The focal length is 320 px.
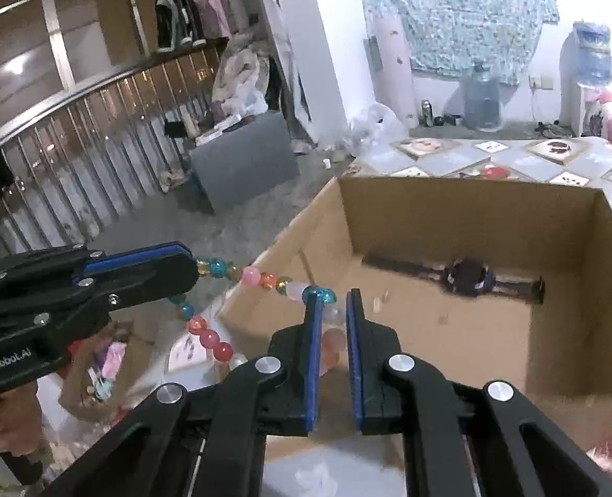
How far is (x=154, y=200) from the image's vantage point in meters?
2.27

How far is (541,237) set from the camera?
10.71 inches

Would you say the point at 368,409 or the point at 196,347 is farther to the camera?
the point at 196,347

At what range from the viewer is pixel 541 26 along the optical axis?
122.1 cm

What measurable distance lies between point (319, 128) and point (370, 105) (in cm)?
42.6

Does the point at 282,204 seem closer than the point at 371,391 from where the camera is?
No

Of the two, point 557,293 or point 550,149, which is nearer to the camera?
point 557,293

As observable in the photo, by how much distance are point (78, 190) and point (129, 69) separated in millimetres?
1013

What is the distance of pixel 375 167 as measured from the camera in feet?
1.96

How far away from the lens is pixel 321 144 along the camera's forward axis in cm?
211.0

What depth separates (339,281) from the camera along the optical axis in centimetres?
37.4

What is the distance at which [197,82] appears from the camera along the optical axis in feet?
7.97

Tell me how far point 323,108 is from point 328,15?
613 millimetres

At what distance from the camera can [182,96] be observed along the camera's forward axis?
2378mm

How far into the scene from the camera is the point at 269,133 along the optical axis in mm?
1641

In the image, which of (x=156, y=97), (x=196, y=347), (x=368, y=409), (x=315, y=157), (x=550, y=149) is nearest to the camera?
(x=368, y=409)

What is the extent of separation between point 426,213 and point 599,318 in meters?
0.22

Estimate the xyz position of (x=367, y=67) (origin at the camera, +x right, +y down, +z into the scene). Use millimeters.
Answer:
(420, -1273, 1977)

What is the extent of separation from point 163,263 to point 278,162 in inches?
67.24

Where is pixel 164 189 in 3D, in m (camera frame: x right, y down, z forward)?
(-1.111, -0.440, 2.316)

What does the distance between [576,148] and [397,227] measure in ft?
1.50

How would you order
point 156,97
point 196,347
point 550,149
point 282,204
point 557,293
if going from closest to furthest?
1. point 557,293
2. point 196,347
3. point 550,149
4. point 282,204
5. point 156,97

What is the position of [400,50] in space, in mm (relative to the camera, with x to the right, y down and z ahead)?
(603, -1295, 1755)
